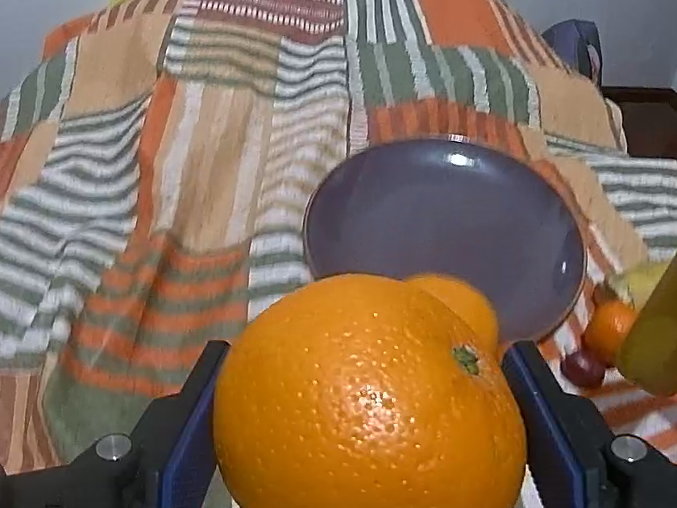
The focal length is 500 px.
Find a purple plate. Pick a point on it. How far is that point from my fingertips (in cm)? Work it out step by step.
Where the fingertips would meet: pixel (373, 351), depth ~ 13.1 cm
Purple plate: pixel (438, 218), depth ~ 35.3 cm
Forward = object depth - fingertip depth = 35.3 - 13.1 = 22.2 cm
Right of the fingertips ~ 4.6 cm
Down from the fingertips ~ -3.7 cm
Distance = sqrt(forward**2 + right**2 + down**2) = sqrt(22.2**2 + 4.6**2 + (-3.7)**2) = 23.0 cm
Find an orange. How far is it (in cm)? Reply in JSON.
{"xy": [369, 436], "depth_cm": 7.2}
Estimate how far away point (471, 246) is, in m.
0.338
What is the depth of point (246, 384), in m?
0.081
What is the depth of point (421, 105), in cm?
45.7
